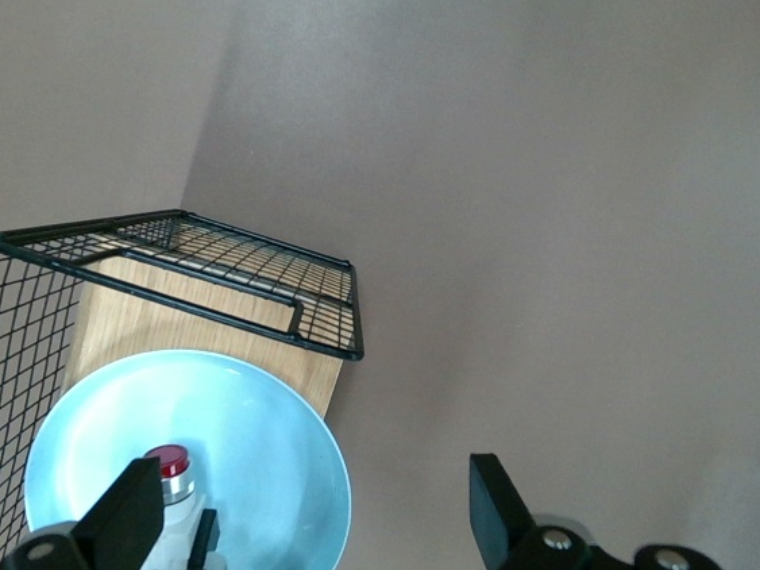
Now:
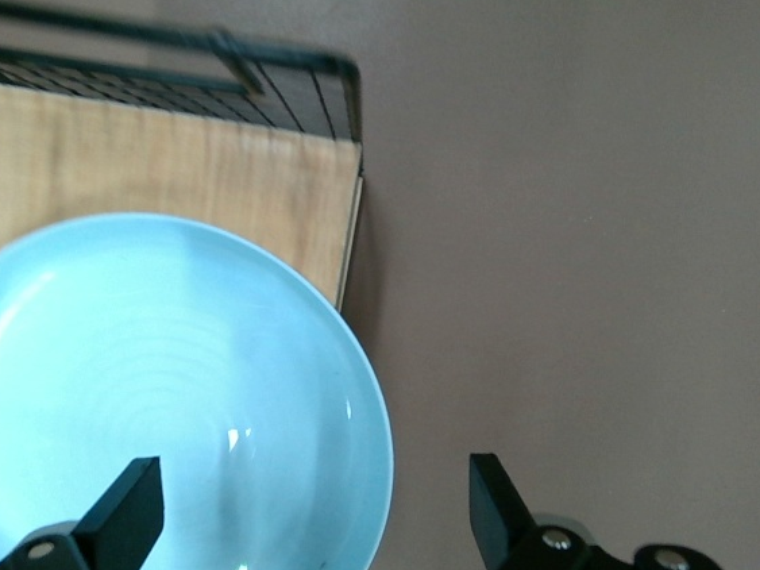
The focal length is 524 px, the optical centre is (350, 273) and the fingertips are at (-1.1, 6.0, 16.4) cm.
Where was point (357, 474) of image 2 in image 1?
[327, 520]
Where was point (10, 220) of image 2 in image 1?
[105, 345]
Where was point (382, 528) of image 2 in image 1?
[341, 551]
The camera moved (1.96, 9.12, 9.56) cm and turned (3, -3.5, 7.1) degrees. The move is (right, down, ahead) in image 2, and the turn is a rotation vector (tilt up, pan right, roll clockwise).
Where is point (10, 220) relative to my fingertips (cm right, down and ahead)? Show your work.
In image 1: (105, 345)
Lens distortion: small
With the camera's turn undone = (105, 345) rotated by (-3, 3.5, -7.1) degrees = (153, 398)
Disparity in y = 398 - 220 = 178 px
Pixels from centre = 398 - 273 = 125 px
Depth = (focal length * move down - pixels from centre * move ahead) / disparity = (524 * 9.12 - 125 * 9.56) / 178 = (4778.88 - 1195) / 178 = 3583.88 / 178 = 20.1 cm
Right of the camera: about -13.2 cm
Down from the camera: about -2.0 cm
Offset = (right, down, depth) - fingertips = (-13.2, -2.0, 20.1) - (-1.1, 6.0, 16.4) = (-12.1, -8.0, 3.7) cm
Is that point where the fingertips would close? no
